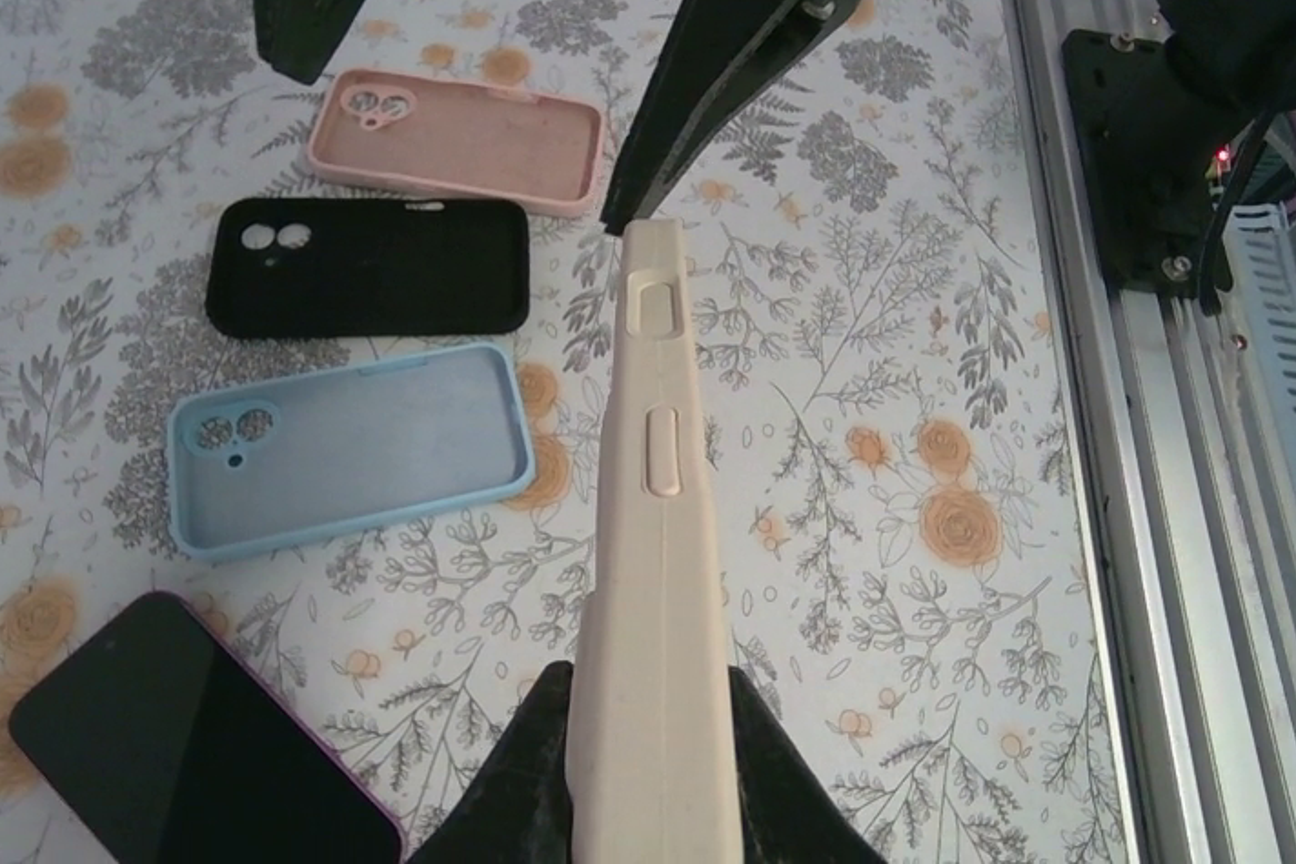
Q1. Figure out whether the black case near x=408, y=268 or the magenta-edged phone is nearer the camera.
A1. The magenta-edged phone

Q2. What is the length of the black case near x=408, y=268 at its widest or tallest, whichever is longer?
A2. 6.1 inches

